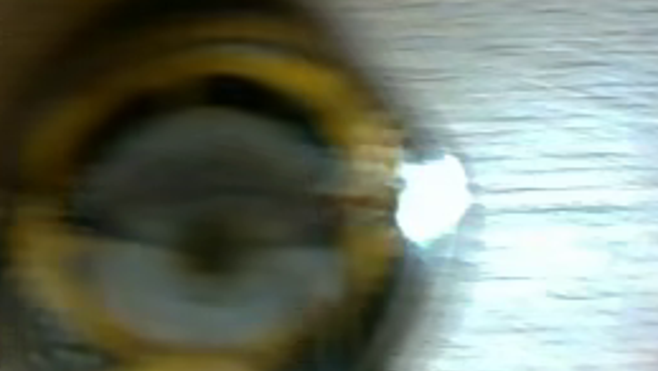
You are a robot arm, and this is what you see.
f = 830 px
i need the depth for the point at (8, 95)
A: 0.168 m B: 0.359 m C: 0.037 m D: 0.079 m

D

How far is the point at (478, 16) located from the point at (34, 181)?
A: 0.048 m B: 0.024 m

A

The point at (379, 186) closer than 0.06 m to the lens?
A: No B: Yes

A

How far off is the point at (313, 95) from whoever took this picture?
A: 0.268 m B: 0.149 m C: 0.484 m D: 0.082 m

D

